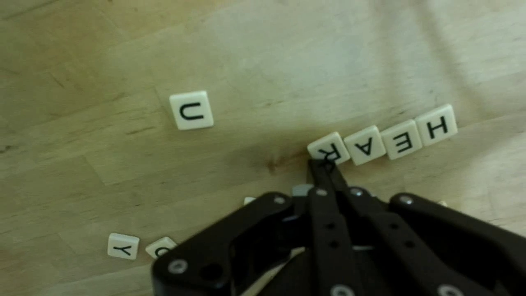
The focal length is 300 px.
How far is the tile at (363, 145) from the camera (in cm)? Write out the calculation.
Actual size ~ 1.8 cm
Opposite edges: (349, 152), (381, 138)
Size in pixels = sqrt((381 - 349)**2 + (152 - 138)**2) = 35 px
Depth = focal length * actual size / size in pixels = 300 * 1.8 / 35 = 15.4 cm
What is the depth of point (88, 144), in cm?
16.4
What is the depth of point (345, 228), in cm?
9.6
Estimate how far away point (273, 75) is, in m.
0.15
